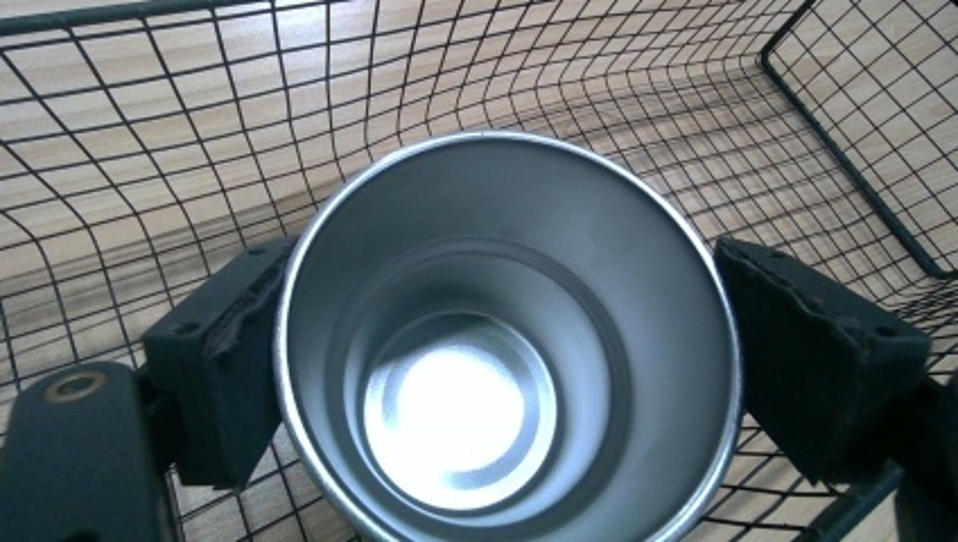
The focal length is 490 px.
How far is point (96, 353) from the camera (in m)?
0.141
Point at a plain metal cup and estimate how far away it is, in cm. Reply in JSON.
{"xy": [509, 376], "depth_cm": 12.5}
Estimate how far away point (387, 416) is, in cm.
11.4
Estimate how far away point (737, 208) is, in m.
0.220
